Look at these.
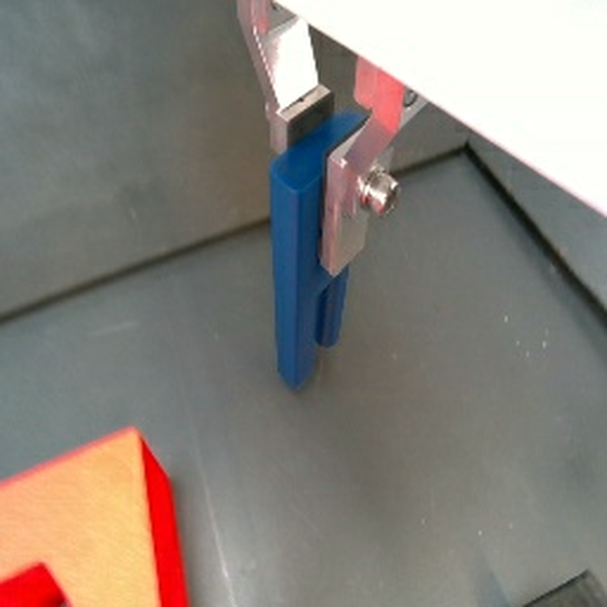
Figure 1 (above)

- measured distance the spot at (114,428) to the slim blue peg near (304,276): 124 mm
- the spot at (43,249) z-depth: 217 mm
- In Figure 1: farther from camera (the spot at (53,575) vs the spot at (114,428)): The spot at (114,428)
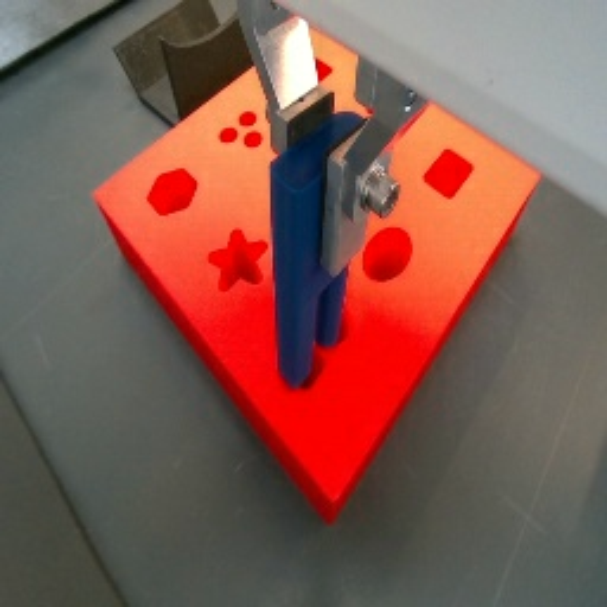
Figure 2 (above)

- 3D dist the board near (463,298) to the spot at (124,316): 237 mm
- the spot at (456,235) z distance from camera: 238 mm
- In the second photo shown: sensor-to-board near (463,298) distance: 220 mm
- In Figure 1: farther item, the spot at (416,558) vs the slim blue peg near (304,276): The spot at (416,558)
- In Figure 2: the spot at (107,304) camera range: 284 mm
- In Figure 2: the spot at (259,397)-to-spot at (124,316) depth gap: 82 mm
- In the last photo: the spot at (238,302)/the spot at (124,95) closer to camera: The spot at (238,302)
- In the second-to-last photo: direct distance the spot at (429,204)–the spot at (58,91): 247 mm
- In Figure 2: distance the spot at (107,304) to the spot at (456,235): 254 mm
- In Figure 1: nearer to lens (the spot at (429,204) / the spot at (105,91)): The spot at (105,91)
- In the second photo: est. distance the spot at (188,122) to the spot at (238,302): 140 mm
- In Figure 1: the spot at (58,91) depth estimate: 207 mm
